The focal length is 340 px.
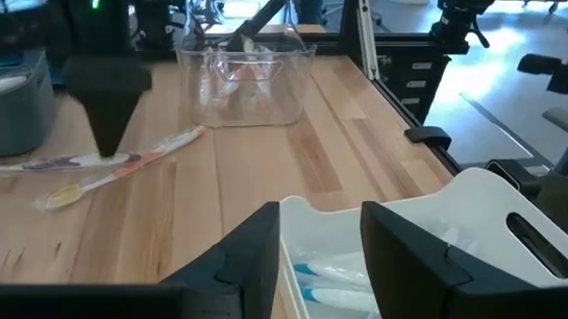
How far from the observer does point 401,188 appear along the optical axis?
37.6 centimetres

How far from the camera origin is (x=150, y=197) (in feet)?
1.129

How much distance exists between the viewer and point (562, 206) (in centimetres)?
58.0

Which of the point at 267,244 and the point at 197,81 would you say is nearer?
the point at 267,244

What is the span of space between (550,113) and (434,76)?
0.243 meters

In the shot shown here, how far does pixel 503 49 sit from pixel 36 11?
3.960 meters

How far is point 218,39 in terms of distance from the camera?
608mm

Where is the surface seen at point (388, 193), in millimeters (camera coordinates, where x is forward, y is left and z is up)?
(369, -115, -37)

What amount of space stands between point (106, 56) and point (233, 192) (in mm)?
174

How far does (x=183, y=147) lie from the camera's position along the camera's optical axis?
0.410m

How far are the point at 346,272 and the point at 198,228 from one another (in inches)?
5.64

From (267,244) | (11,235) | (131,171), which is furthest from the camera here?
(131,171)

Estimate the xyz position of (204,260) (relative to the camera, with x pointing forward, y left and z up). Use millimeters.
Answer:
(66, 15, -20)

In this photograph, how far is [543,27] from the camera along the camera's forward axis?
3.948 m

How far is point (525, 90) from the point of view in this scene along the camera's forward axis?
2565mm

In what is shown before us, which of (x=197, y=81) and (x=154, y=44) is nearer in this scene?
(x=197, y=81)

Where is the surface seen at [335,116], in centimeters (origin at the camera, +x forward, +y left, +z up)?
(48.8, -7.5, 6.3)

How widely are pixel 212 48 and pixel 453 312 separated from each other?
2.002 ft

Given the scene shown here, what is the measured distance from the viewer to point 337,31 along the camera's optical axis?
2.295ft

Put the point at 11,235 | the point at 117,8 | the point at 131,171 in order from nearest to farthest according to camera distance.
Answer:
1. the point at 117,8
2. the point at 11,235
3. the point at 131,171

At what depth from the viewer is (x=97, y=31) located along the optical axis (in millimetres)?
252

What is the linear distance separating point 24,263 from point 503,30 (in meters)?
4.676
